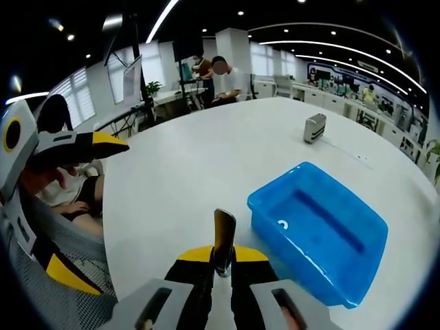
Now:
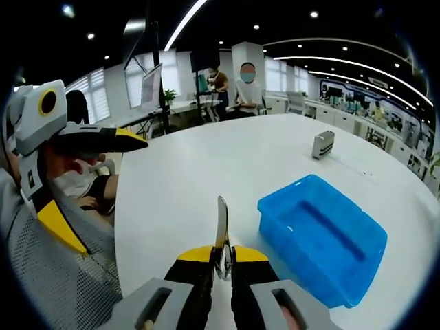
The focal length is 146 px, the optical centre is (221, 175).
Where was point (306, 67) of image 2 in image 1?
[293, 51]
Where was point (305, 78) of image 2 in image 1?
[292, 62]
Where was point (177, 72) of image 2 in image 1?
[161, 63]
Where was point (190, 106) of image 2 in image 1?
[175, 95]
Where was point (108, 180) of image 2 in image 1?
[97, 181]
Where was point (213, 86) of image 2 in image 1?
[198, 74]
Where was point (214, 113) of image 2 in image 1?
[199, 101]
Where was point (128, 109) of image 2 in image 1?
[113, 105]
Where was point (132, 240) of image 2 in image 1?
[123, 245]
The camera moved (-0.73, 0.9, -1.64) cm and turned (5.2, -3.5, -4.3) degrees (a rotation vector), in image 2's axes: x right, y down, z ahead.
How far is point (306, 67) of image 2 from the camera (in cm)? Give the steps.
Same point in image 1: (293, 51)
Lens distortion: too large to triangulate
Depth by eye: about 409.9 cm
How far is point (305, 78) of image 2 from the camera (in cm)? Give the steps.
Same point in image 1: (292, 62)
Lens distortion: too large to triangulate
Depth by eye: about 453.4 cm
